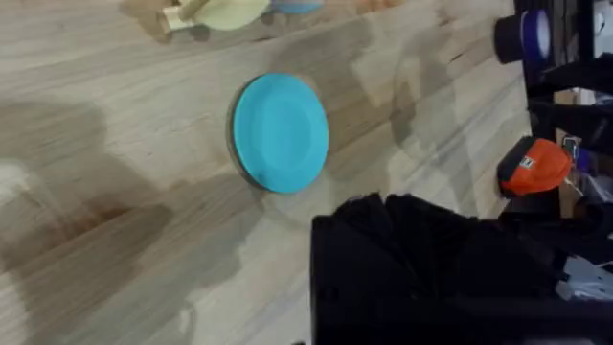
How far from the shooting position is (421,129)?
0.52m

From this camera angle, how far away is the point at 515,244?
0.15m

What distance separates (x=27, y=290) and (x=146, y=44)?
180 millimetres

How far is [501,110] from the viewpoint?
0.74 m

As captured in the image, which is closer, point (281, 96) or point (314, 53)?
point (281, 96)

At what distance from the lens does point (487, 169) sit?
2.240ft

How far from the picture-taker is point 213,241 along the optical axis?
11.51 inches

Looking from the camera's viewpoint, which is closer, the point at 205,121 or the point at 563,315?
the point at 563,315

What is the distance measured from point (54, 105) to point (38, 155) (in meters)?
0.03

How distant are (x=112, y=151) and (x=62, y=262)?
77 millimetres

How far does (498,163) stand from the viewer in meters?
0.72

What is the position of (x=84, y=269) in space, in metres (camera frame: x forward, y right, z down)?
(0.230, -0.145, 0.062)

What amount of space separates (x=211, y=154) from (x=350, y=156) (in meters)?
0.18

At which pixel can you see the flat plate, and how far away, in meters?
(281, 133), 0.336 meters

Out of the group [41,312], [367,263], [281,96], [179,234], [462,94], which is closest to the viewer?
[367,263]

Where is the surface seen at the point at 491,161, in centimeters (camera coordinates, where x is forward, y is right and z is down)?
(69.8, 37.6, -2.9)

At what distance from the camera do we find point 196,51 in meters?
0.28

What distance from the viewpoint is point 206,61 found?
0.29 metres
